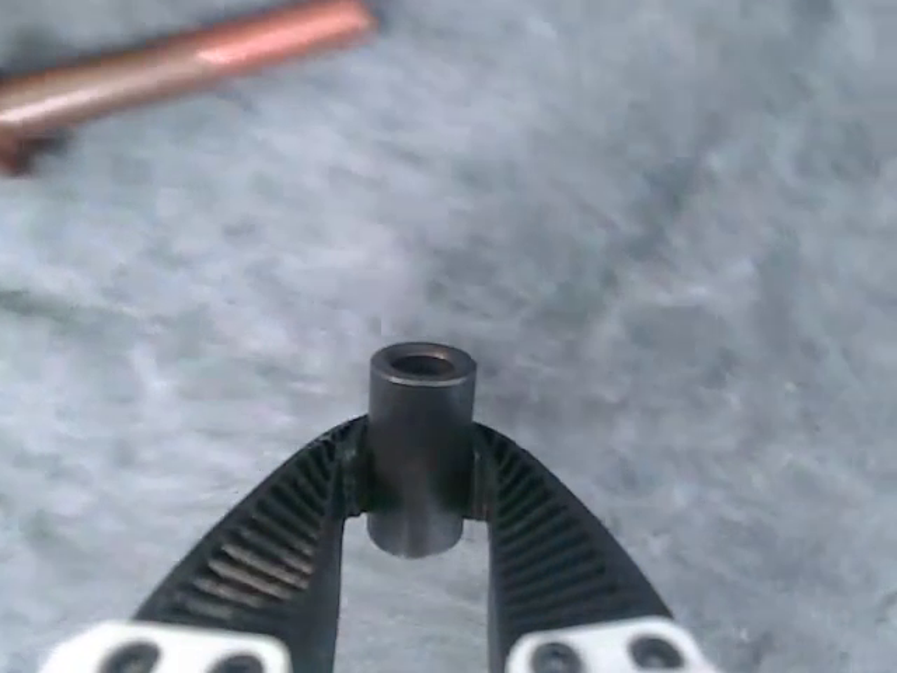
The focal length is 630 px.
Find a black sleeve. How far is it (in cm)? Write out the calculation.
Location: (422, 400)
Opposite edges: (416, 557), (423, 343)
Apparent size = √((423 - 416)² + (557 - 343)²) = 214 px
Real size ≈ 3.9 cm
Distance = focal length · real size / apparent size = 630 · 3.9 / 214 = 11.5 cm
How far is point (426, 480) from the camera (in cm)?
11.1
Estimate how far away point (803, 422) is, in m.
0.14
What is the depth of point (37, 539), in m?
0.15
